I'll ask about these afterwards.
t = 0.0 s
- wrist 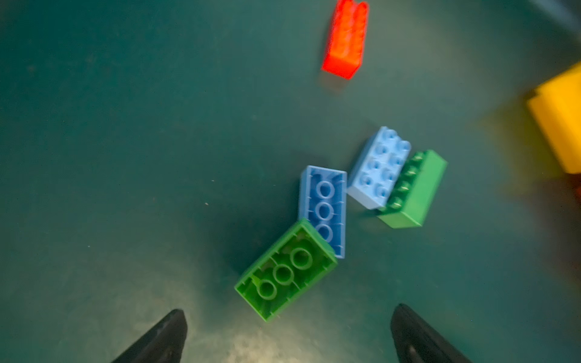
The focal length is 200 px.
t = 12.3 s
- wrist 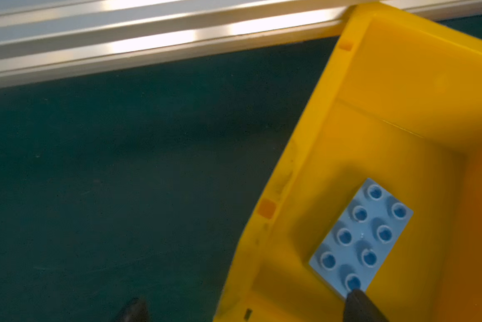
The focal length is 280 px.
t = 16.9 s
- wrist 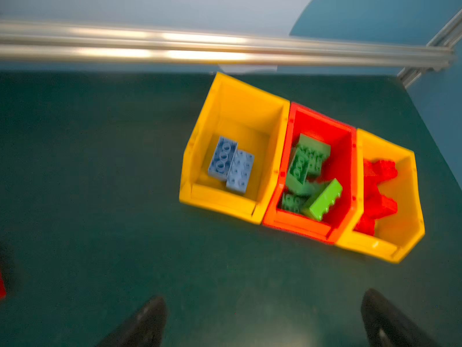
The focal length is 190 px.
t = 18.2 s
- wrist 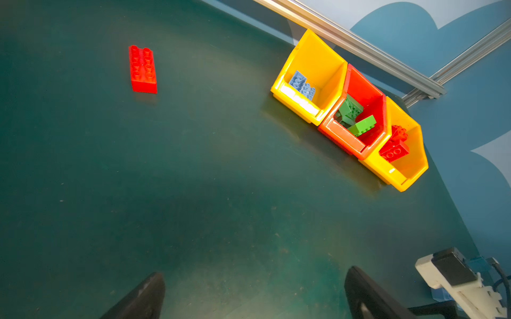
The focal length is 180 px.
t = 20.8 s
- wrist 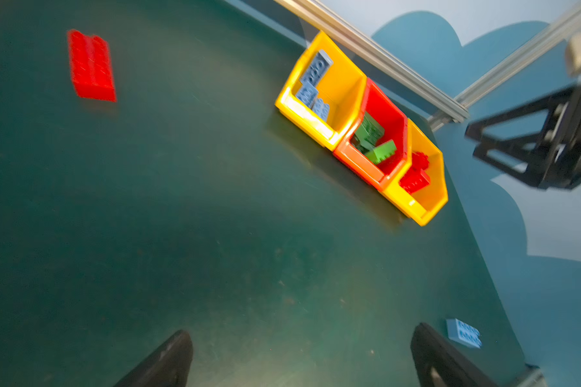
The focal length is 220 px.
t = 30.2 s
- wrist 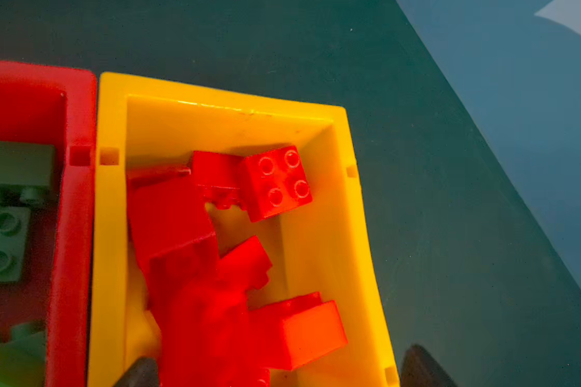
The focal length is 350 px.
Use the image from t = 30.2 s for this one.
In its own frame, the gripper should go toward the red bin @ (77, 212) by 67 mm to the left and 20 mm up.
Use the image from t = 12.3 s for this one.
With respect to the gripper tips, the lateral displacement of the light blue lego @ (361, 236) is 70 mm to the right.
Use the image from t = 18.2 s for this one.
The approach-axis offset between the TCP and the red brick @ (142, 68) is 238 mm.
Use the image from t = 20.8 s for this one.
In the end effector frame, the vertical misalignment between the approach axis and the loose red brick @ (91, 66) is 113 mm up.
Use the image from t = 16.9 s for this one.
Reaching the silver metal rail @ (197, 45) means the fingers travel 93 mm to the left, 141 mm up and 306 mm forward.
